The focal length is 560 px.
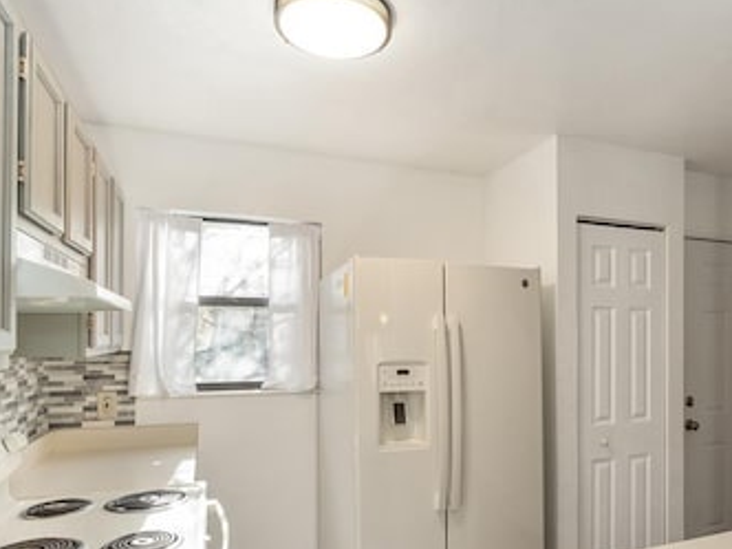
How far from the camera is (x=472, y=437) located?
235 centimetres

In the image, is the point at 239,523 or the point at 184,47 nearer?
the point at 184,47

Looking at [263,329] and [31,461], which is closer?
[31,461]

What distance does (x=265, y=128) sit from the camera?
2.91m

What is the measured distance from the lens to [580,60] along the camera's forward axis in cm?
206

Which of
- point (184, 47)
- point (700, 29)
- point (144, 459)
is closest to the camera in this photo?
point (700, 29)

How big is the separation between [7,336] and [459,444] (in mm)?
1635

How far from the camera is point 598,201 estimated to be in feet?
9.09

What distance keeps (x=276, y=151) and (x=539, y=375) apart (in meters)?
1.80

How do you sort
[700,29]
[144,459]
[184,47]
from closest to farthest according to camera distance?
[700,29] < [184,47] < [144,459]

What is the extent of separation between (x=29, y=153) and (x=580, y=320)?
2240mm

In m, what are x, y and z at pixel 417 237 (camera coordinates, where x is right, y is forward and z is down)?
(0.33, 3.32, -0.20)

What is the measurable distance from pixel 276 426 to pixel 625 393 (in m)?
1.82

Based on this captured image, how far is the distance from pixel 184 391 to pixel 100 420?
0.39 metres

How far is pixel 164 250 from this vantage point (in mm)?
2967

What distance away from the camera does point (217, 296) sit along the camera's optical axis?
308 centimetres

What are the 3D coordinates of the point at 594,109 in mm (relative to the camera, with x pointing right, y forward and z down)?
(1010, 2438, -712)

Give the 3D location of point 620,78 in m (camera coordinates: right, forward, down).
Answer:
(0.99, 2.15, -0.75)

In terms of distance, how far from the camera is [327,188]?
10.6ft

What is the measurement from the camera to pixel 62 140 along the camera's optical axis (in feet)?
6.09

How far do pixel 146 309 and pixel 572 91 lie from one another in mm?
2179

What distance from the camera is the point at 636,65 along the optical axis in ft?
6.75
